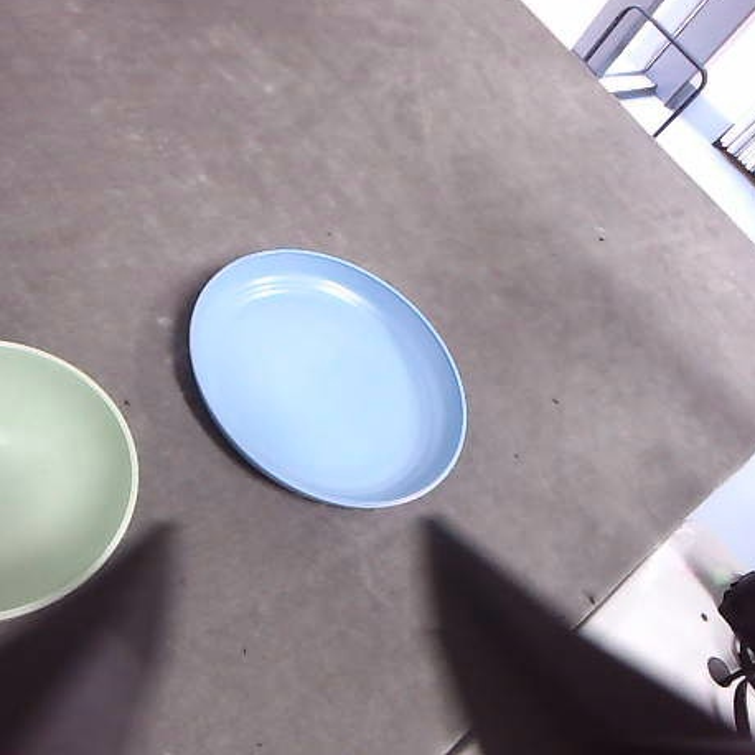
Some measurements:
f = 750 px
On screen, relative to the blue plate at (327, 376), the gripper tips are lower.
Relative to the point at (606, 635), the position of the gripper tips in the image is higher.
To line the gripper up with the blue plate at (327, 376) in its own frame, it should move 17 mm to the right and 119 mm down.
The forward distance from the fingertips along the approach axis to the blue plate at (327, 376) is 371 mm.
